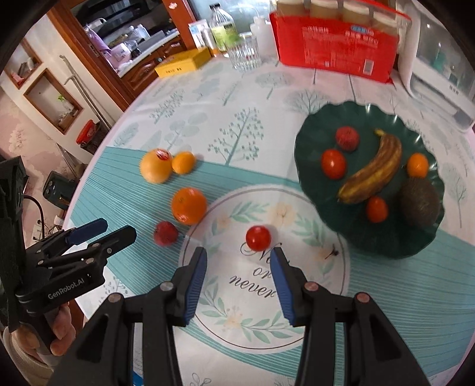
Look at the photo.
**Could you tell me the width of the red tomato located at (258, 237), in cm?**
To fit around the red tomato located at (258, 237), the fingers should spread 2.8 cm.

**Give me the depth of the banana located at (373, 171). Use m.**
From where the picture was taken, the banana located at (373, 171) is about 0.157 m away.

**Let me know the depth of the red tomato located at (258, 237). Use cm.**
The depth of the red tomato located at (258, 237) is 18.3 cm.

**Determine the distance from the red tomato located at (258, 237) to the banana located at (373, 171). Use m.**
A straight line from the red tomato located at (258, 237) to the banana located at (373, 171) would be 0.149 m long.

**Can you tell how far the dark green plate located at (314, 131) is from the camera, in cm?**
From the lens, the dark green plate located at (314, 131) is about 21.9 cm away.

